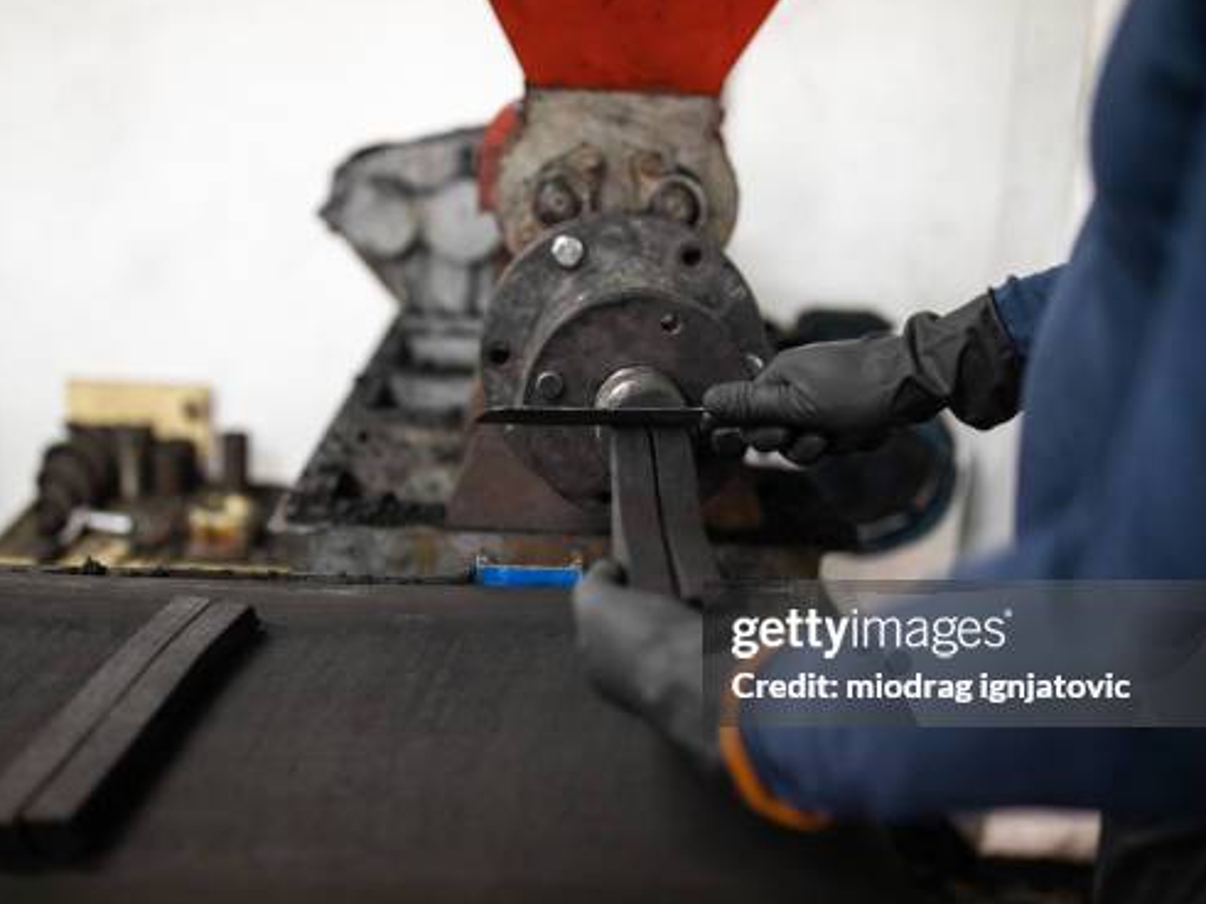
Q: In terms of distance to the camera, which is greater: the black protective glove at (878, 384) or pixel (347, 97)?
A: Pixel (347, 97).
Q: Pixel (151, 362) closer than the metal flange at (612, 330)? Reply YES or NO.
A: NO
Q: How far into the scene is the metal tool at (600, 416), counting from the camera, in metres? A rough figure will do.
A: It's roughly 0.95 m from the lens.
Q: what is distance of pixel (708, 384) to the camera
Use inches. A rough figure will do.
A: Somewhere near 40 in.
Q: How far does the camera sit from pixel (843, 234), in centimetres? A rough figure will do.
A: 212 cm, roughly.
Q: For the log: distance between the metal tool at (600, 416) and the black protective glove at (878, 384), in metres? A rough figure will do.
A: About 0.22 m.
